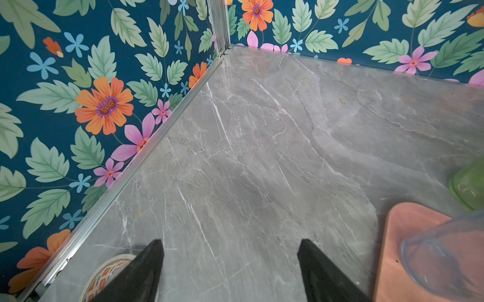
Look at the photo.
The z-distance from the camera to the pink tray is 22.7 cm.
